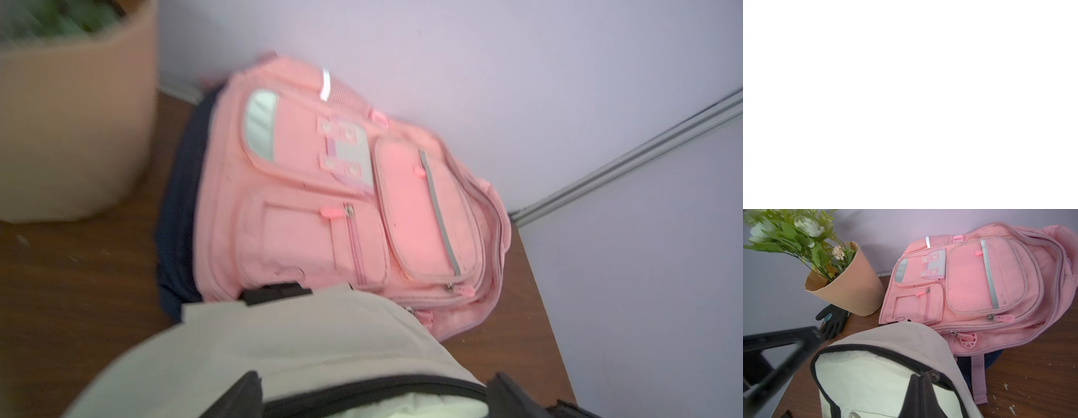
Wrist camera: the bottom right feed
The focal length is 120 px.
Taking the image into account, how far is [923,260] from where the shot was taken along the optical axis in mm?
378

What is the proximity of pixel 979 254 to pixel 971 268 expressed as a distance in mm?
47

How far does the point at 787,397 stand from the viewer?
42.7cm

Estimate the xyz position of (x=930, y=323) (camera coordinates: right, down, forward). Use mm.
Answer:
(44, 22, 281)

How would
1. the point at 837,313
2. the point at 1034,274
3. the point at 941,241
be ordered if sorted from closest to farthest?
1. the point at 1034,274
2. the point at 941,241
3. the point at 837,313

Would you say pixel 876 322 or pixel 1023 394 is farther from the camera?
pixel 876 322

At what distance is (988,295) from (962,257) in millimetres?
134

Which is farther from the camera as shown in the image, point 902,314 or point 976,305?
point 902,314

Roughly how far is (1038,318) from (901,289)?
312mm

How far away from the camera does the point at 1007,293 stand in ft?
0.77

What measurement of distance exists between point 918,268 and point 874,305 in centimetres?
21.1

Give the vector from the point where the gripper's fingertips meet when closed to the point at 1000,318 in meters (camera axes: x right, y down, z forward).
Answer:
(0.172, -0.043, 0.133)

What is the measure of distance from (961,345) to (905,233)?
389mm

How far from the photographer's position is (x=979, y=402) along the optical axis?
0.841 feet

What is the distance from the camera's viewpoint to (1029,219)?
1.002ft

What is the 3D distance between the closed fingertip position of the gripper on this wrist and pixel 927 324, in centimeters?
19.4

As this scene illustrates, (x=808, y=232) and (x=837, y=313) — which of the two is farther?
(x=837, y=313)

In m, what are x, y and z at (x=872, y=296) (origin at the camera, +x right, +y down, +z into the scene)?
(-0.146, -0.055, 0.425)

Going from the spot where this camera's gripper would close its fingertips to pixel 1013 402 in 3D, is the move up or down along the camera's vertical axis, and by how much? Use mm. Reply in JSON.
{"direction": "down", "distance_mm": 124}

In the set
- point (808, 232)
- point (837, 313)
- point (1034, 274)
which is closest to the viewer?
point (1034, 274)

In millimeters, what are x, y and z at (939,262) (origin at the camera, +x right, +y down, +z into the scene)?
(81, -141, 350)

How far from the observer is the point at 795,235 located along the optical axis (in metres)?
0.28

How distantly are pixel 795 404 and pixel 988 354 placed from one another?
631mm

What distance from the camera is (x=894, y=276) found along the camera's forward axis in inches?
15.30

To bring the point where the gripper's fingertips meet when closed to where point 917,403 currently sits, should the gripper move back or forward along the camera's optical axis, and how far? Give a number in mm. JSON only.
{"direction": "back", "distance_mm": 31}

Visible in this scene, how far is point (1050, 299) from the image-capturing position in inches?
8.19

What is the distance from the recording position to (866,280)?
0.38m
